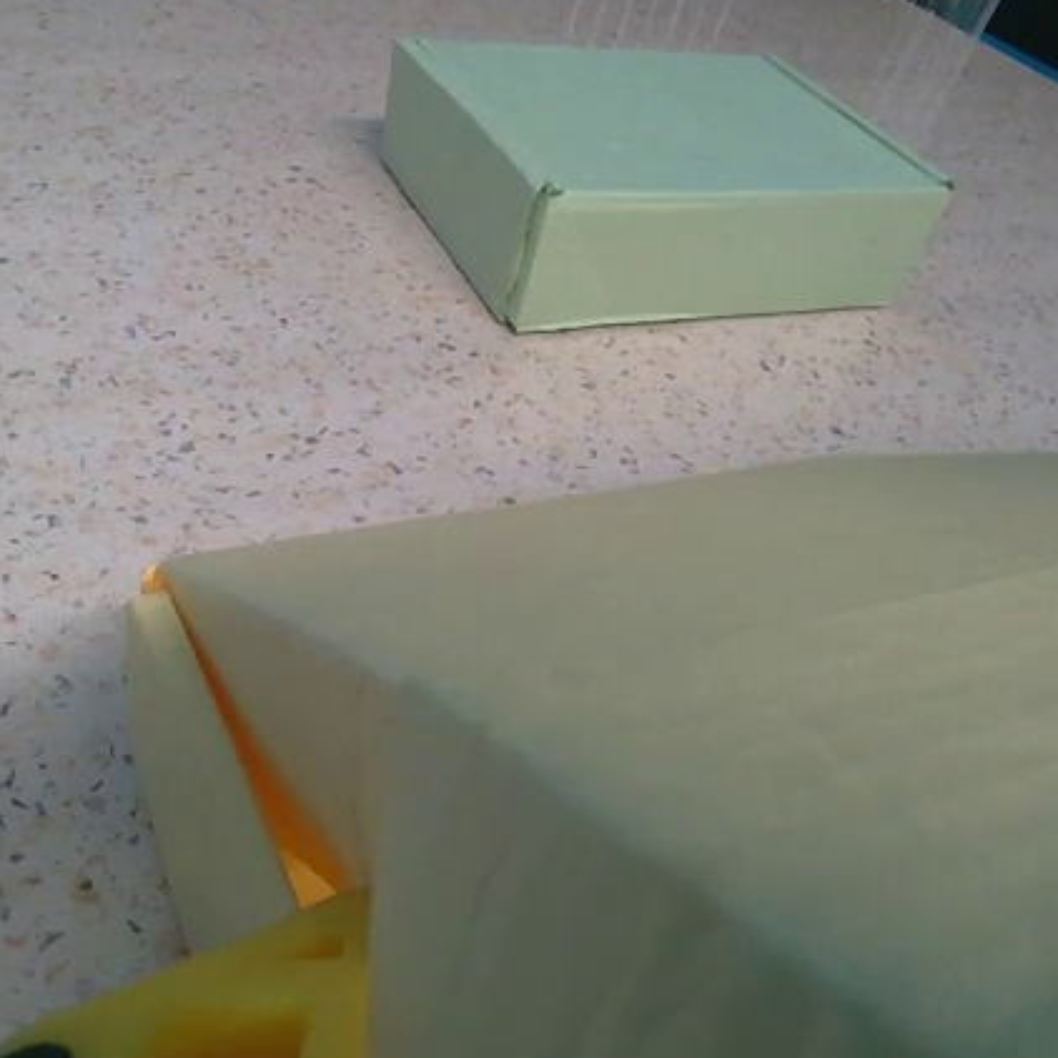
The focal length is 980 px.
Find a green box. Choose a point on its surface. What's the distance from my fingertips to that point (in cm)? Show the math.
Where the fingertips would meet: at (409, 951), depth ≈ 9.3 cm
Green box: at (673, 181), depth ≈ 26.8 cm
Forward = object depth - fingertip depth = 26.8 - 9.3 = 17.5 cm
Right of the fingertips ≈ 7.5 cm
Down from the fingertips ≈ -14.8 cm
Straight-line distance = sqrt(forward^2 + right^2 + down^2) = sqrt(17.5^2 + 7.5^2 + (-14.8)^2) = 24.1 cm
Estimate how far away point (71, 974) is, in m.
0.14
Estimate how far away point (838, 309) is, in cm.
32.2
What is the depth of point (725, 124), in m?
0.30
